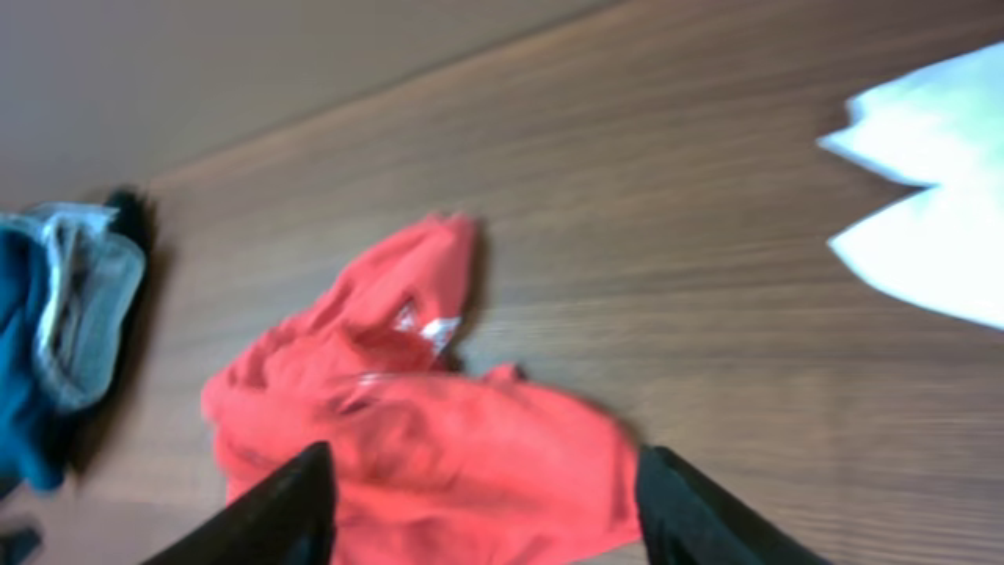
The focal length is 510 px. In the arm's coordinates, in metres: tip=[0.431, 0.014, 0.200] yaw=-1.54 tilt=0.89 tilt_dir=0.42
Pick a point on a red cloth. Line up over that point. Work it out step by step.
Red cloth: pixel (487, 468)
Going straight down, the gripper lands at: (665, 476)
Offset right in the picture ≈ -0.095 m
Offset up in the picture ≈ 0.004 m
Picture right, in the arm's axes = (cos(yaw), sin(yaw)) = (cos(-1.54), sin(-1.54)) = (0.031, -1.000)
Picture up, in the arm's axes = (-sin(yaw), cos(yaw)) = (1.000, 0.031)
Move = offset right × picture right + offset up × picture up = -0.095 × (0.031, -1.000) + 0.004 × (1.000, 0.031) = (0.001, 0.095) m
Target = tip + move = (0.431, 0.014) + (0.001, 0.095) = (0.432, 0.109) m
Length of the move = √(0.001² + 0.095²) = 0.095 m
Lined up before moving (within 0.02 m)? 0.095 ≥ 0.02, so no
